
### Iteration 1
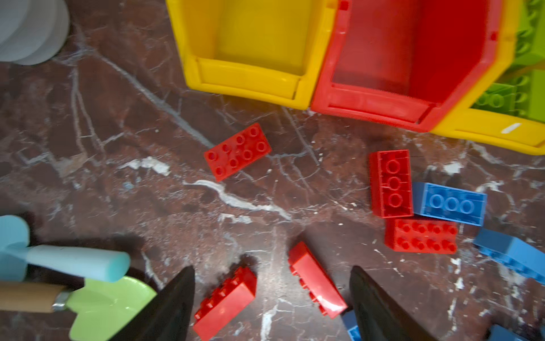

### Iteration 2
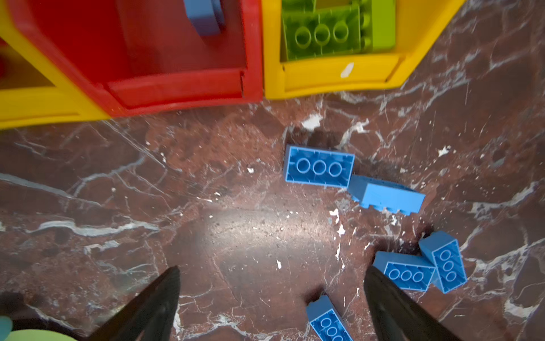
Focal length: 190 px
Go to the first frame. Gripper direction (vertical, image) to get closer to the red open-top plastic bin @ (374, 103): up.
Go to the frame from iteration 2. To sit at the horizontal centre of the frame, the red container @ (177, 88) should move right.
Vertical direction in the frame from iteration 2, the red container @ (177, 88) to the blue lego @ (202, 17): up.
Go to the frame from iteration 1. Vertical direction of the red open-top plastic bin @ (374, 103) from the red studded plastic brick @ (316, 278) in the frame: up
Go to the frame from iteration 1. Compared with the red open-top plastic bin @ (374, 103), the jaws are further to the left in the image.
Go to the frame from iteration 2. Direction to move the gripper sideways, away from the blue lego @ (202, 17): right.
